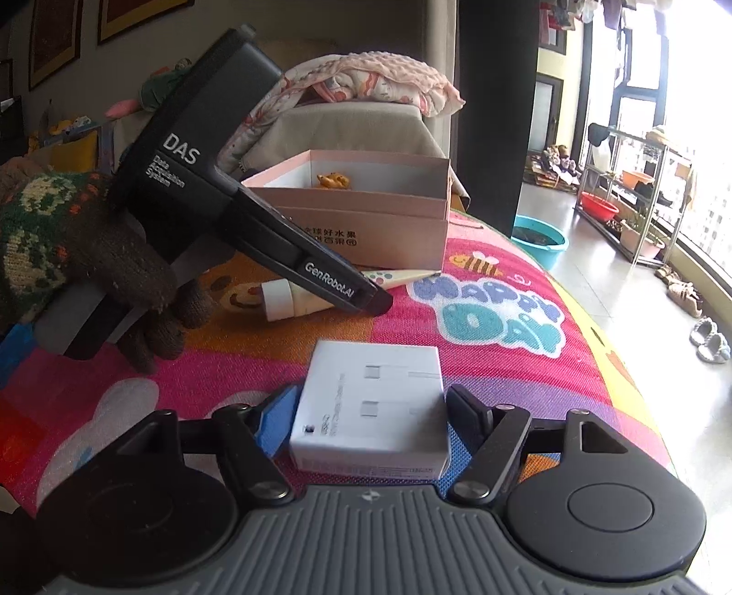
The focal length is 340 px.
- the point at column 370, row 413 distance to camera: 127mm
- the point at column 287, row 145 depth value: 541mm
- depth offset the point at column 463, row 164 relative to the point at column 140, row 248: 897mm
- the point at column 649, row 212 camera distance: 1419mm
- nearer of the point at column 621, row 108 and the point at column 101, row 424: the point at column 101, row 424
- the point at column 370, row 413 ↔ the point at column 101, row 424 distance: 167mm
